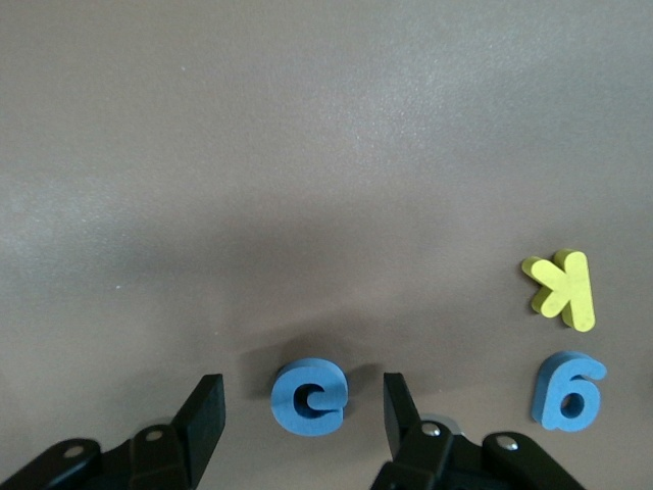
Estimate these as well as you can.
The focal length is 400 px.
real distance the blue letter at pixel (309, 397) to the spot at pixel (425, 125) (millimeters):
118
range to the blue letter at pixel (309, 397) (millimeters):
162
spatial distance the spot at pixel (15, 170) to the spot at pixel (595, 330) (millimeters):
244
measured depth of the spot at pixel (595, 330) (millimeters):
166
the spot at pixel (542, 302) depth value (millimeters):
158
